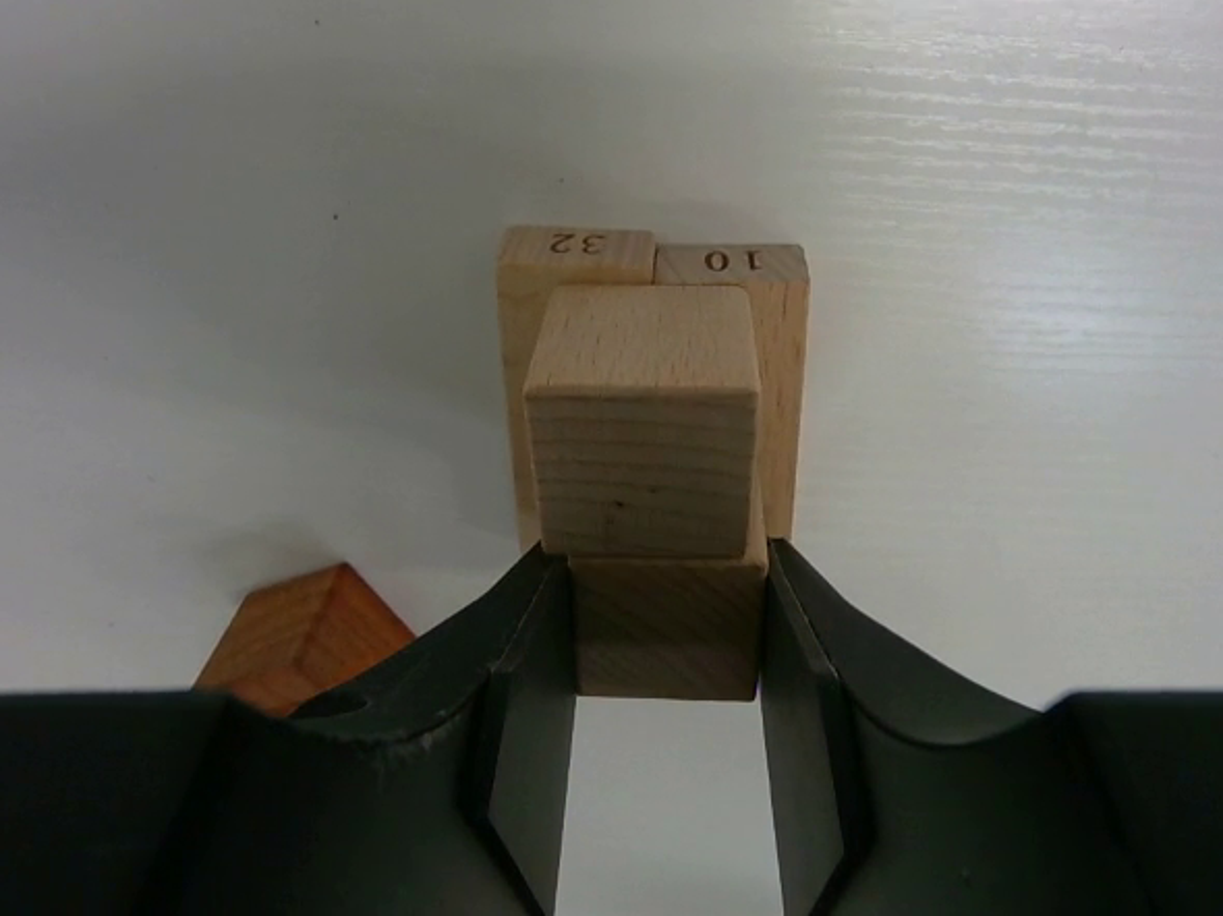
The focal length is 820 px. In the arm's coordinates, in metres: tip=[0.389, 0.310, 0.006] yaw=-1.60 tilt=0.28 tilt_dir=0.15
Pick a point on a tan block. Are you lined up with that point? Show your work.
Tan block: at (664, 637)
Spot straight below the gripper: (663, 547)
Gap right in the image ~ 0.001 m
Gap up in the image ~ 0.004 m
Image right, in the arm's axes = (cos(yaw), sin(yaw)) = (cos(-1.60), sin(-1.60)) = (-0.029, -1.000)
Image up, in the arm's axes = (-sin(yaw), cos(yaw)) = (1.000, -0.029)
Move = gap right * image right + gap up * image up = 0.001 * (-0.029, -1.000) + 0.004 * (1.000, -0.029) = (0.004, -0.001) m
New position = tip + move = (0.389, 0.310) + (0.004, -0.001) = (0.393, 0.309) m
Distance to move = sqrt(0.004**2 + (-0.001)**2) = 0.004 m
Lined up (within 0.02 m)? 0.004 < 0.02, so yes
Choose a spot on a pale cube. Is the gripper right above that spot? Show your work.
Pale cube: at (639, 421)
Spot straight below the gripper: (663, 547)
Gap right in the image ~ -0.001 m
Gap up in the image ~ 0.043 m
Image right, in the arm's axes = (cos(yaw), sin(yaw)) = (cos(-1.60), sin(-1.60)) = (-0.029, -1.000)
Image up, in the arm's axes = (-sin(yaw), cos(yaw)) = (1.000, -0.029)
Move = gap right * image right + gap up * image up = -0.001 * (-0.029, -1.000) + 0.043 * (1.000, -0.029) = (0.043, 0.000) m
New position = tip + move = (0.389, 0.310) + (0.043, 0.000) = (0.432, 0.310) m
Distance to move = sqrt(0.043**2 + 0.000**2) = 0.043 m
Lined up (within 0.02 m)? 0.043 >= 0.02, so no
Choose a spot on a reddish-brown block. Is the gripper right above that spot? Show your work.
Reddish-brown block: at (301, 637)
Spot straight below the gripper: (663, 547)
Gap right in the image ~ -0.076 m
Gap up in the image ~ -0.028 m
Image right, in the arm's axes = (cos(yaw), sin(yaw)) = (cos(-1.60), sin(-1.60)) = (-0.029, -1.000)
Image up, in the arm's axes = (-sin(yaw), cos(yaw)) = (1.000, -0.029)
Move = gap right * image right + gap up * image up = -0.076 * (-0.029, -1.000) + (-0.028) * (1.000, -0.029) = (-0.026, 0.077) m
New position = tip + move = (0.389, 0.310) + (-0.026, 0.077) = (0.363, 0.387) m
Distance to move = sqrt((-0.026)**2 + 0.077**2) = 0.081 m
Lined up (within 0.02 m)? 0.081 >= 0.02, so no
